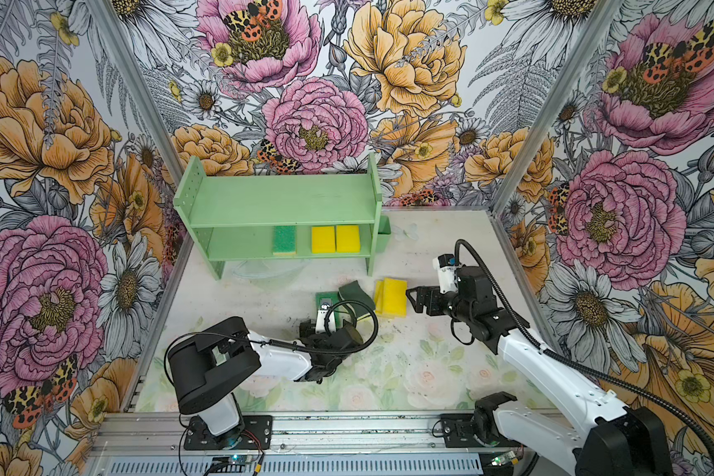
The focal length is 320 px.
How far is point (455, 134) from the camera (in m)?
1.050
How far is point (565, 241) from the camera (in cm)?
92.4
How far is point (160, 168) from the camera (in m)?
1.045
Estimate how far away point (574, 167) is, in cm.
89.0
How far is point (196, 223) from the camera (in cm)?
82.9
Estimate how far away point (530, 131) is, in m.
1.032
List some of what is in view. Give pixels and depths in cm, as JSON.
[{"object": "small yellow sponge", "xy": [323, 238], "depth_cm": 95.1}, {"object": "yellow sponge on shelf", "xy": [348, 236], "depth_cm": 95.6}, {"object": "green metal shelf unit", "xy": [225, 228], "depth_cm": 101.3}, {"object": "aluminium base rail", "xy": [378, 438], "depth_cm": 74.6}, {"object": "dark green scrub sponge", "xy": [353, 289], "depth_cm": 96.2}, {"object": "large yellow sponge", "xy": [390, 302], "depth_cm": 91.6}]
